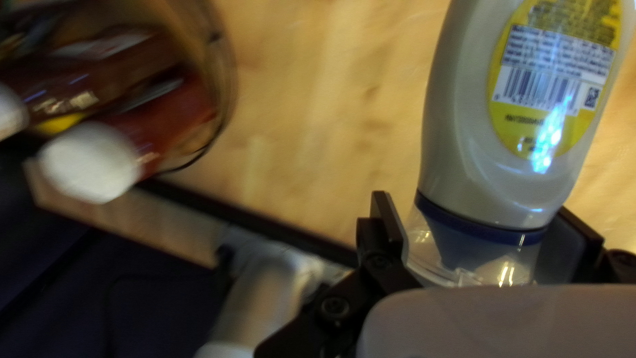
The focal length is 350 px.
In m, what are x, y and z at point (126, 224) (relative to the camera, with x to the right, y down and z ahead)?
(-0.299, 0.062, 0.548)

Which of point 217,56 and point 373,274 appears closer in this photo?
point 373,274

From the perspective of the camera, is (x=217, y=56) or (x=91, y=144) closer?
(x=91, y=144)

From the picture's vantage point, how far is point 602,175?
1.087 feet

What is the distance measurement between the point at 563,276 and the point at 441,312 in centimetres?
8.0

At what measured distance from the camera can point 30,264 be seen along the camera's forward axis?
759 millimetres

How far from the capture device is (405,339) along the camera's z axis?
2.75 inches

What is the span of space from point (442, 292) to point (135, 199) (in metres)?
0.52

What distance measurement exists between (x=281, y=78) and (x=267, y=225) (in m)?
0.20

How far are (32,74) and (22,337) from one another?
73.8cm

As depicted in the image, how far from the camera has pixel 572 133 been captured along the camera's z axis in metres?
0.12

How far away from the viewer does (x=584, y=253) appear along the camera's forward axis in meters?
0.12

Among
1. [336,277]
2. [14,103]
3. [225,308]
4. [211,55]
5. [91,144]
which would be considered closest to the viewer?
[14,103]

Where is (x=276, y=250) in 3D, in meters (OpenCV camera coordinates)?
(-0.055, 0.088, 0.475)

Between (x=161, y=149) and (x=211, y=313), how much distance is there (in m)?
0.66

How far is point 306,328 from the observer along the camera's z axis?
97 millimetres

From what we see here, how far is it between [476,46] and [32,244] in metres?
0.93

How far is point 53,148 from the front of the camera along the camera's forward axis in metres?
0.23

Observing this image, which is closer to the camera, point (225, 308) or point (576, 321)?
point (576, 321)

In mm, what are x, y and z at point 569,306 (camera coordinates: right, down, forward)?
(55, 26, 75)

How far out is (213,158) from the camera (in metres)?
0.43

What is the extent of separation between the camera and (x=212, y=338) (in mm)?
375

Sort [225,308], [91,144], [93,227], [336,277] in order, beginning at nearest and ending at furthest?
[91,144] < [225,308] < [336,277] < [93,227]
